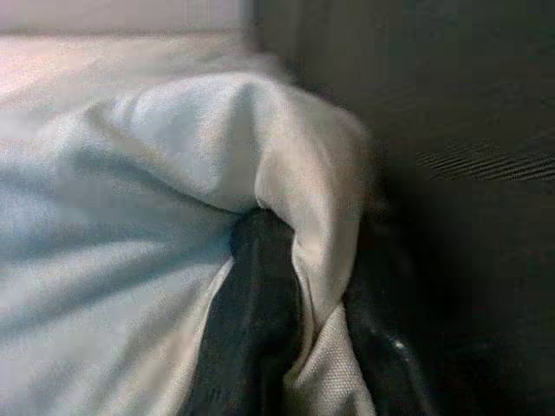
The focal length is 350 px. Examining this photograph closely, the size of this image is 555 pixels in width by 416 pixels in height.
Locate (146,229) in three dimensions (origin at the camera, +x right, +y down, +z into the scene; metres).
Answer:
(-0.033, 0.006, 0.090)

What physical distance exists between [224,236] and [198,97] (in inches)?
1.33

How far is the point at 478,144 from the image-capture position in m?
0.10

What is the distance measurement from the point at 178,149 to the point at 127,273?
0.03m

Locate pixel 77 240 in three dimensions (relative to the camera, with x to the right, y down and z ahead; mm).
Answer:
(-51, 9, 90)

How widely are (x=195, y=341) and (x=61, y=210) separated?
0.05 metres

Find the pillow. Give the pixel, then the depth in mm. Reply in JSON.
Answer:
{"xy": [130, 209], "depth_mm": 88}

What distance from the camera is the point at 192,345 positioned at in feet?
0.26

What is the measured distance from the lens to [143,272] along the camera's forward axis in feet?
0.29

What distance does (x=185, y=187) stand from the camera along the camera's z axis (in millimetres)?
84

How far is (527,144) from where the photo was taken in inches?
3.48

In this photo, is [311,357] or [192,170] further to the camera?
[192,170]

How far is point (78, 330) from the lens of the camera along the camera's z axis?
8.5 cm

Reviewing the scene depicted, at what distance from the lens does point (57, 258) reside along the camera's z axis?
9.1 cm

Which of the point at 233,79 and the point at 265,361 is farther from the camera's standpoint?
the point at 233,79

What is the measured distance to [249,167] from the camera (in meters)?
0.08

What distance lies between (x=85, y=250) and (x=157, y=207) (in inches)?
0.88
